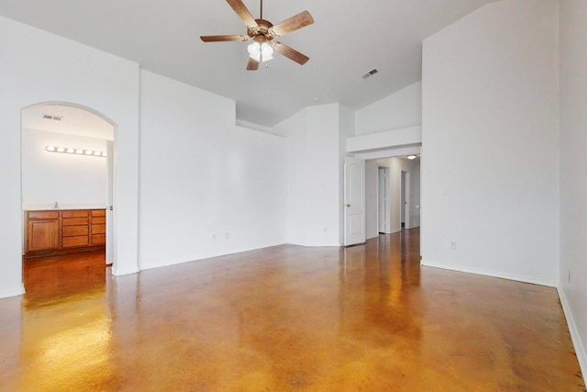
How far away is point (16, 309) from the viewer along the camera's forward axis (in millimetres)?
2777

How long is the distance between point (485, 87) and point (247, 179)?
4595mm

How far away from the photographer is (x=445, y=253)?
175 inches

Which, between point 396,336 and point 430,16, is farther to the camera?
point 430,16

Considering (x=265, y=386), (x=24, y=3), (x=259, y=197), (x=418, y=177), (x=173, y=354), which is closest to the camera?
(x=265, y=386)

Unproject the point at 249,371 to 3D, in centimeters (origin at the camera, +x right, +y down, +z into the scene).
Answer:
(-30, 119, 180)

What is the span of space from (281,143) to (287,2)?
139 inches

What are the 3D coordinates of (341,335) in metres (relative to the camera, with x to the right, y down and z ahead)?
(0.41, 1.19, 2.26)

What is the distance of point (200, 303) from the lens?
2982 millimetres

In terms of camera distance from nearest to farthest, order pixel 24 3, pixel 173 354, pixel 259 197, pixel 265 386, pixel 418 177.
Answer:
1. pixel 265 386
2. pixel 173 354
3. pixel 24 3
4. pixel 259 197
5. pixel 418 177

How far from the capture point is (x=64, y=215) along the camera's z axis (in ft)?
17.6

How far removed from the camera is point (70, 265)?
4617mm

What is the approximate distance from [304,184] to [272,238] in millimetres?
1569

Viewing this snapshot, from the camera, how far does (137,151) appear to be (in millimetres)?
4188

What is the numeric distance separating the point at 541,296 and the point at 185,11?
565cm

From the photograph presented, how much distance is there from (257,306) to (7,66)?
4046 millimetres

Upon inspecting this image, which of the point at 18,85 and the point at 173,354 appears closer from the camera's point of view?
the point at 173,354

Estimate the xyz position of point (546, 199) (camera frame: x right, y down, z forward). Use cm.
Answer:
(348, 5, 364)

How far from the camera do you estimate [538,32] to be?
3695mm

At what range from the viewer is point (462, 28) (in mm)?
4273

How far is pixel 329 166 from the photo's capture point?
21.0ft

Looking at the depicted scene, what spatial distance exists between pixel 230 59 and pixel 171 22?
1.05 m

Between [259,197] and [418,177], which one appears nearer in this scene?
[259,197]
